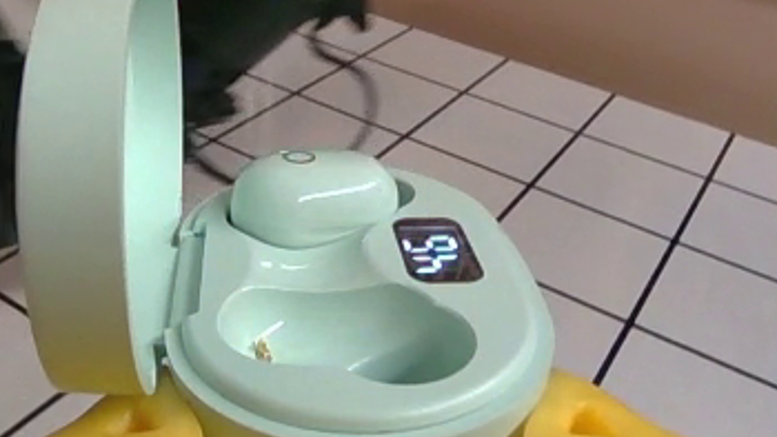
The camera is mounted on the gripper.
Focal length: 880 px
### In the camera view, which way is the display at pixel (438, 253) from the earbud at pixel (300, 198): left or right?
right

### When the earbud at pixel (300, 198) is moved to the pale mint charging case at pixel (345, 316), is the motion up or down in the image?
down

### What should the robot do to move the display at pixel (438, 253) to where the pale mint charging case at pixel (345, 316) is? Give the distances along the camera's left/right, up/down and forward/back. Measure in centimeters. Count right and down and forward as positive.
[-1.1, 0.6, -0.7]

